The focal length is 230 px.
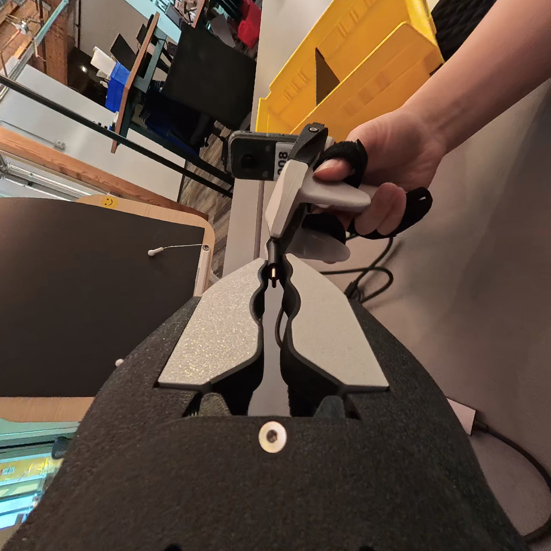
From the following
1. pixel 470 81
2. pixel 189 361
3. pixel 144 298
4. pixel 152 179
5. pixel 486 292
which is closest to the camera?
pixel 189 361

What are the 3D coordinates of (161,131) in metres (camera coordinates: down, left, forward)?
(-1.629, 1.286, 2.606)

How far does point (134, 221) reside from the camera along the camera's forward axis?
1.323 ft

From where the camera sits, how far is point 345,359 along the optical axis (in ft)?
0.23

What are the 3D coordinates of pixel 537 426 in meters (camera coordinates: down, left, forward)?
(0.110, -0.190, 0.167)

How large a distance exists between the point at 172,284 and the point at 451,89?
402 mm

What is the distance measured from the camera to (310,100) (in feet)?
1.63

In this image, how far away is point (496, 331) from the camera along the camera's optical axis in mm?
197

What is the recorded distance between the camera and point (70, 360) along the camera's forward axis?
1.023 ft

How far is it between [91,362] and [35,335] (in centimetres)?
8.2

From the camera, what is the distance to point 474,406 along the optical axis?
19.5 cm

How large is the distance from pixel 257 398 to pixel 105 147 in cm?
588.0

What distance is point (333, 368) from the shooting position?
0.223ft

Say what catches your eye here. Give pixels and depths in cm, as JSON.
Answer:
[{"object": "black usb-c plug", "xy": [273, 270], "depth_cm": 12.4}]

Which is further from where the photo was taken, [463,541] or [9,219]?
[9,219]

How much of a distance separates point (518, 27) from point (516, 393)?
0.27m

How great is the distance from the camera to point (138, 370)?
66 millimetres
